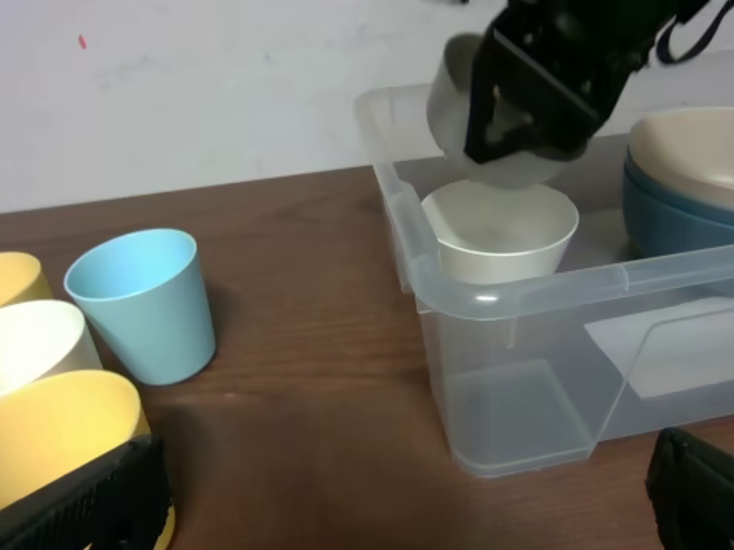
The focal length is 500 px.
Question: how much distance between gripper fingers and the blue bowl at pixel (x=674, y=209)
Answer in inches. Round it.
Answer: ~12 inches

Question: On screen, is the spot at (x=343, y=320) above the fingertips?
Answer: yes

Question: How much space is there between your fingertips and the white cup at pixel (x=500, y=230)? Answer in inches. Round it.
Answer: ~14 inches

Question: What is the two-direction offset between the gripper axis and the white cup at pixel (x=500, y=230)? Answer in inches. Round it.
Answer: 3 inches right / 3 inches down

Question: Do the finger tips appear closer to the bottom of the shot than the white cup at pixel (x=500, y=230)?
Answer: yes

